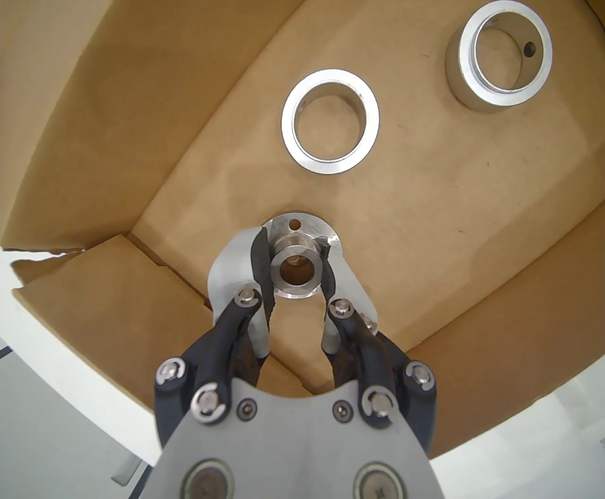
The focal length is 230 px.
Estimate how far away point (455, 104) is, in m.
0.114
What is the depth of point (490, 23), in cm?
9.6
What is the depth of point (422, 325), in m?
0.151
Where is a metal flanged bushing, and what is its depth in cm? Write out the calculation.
Position in the image: (343, 83)
Opposite edges: (330, 69), (330, 174)
Apparent span = 174 - 69 = 105 px
Physical span ≈ 4.9 cm
Distance from the camera = focal length × physical span / apparent span = 230 × 4.9 / 105 = 10.7 cm
